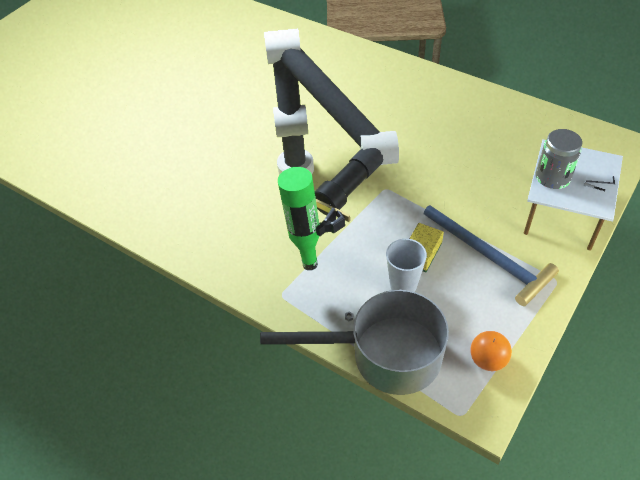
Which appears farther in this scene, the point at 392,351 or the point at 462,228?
the point at 462,228

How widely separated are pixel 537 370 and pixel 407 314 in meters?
0.260

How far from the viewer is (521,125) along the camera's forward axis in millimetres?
1661

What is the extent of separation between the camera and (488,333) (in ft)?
4.046

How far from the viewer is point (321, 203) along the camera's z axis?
126.0 centimetres

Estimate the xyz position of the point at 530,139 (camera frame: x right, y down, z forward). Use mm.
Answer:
(507, -242, 1629)

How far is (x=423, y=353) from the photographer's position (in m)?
1.280

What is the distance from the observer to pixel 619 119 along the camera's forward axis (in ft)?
9.189

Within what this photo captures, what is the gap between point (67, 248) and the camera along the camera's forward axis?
2.509 metres

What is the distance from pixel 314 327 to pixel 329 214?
0.242m

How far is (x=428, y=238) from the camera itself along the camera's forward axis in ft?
4.613

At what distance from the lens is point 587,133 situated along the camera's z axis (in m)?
1.633

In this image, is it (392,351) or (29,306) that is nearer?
(392,351)

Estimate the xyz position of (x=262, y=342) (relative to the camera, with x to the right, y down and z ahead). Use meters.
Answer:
(-0.100, 0.179, 1.181)

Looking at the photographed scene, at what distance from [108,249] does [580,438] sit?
67.62 inches

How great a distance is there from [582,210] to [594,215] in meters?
0.024

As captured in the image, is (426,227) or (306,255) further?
(426,227)
